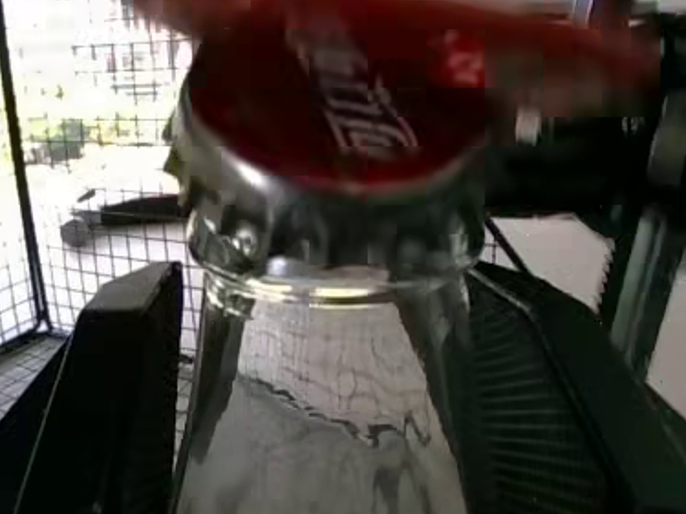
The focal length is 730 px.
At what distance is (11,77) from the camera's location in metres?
0.40

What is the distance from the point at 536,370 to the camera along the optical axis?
7.8cm

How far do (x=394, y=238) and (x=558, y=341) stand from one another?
20mm

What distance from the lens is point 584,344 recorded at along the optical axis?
0.08 metres

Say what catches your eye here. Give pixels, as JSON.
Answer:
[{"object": "red bottle opener", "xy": [396, 32]}]

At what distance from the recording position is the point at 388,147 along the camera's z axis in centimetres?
7.0

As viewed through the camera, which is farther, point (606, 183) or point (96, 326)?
point (606, 183)

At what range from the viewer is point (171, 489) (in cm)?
8.5

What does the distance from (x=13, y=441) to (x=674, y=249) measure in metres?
0.14

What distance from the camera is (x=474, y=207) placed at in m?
0.08

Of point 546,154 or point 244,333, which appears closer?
point 244,333

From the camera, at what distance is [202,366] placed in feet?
0.27

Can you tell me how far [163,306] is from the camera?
0.291 feet

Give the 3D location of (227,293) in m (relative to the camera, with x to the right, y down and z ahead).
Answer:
(-0.013, 0.004, 0.080)

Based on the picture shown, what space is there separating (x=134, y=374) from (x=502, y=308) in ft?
0.14

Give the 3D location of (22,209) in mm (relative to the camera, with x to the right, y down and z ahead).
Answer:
(-191, -29, 412)

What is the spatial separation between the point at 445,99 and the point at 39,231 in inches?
15.77
